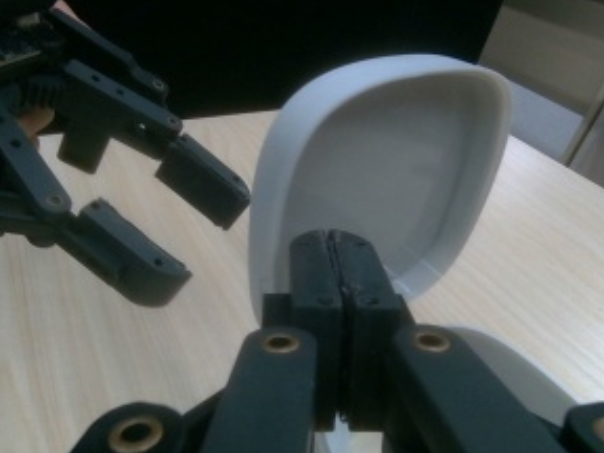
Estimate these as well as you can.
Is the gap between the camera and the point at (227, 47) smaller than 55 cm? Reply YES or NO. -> NO
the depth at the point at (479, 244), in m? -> Approx. 0.354 m
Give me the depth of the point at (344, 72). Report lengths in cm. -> Approx. 9.3 cm
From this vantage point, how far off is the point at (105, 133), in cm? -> Approx. 18.7 cm
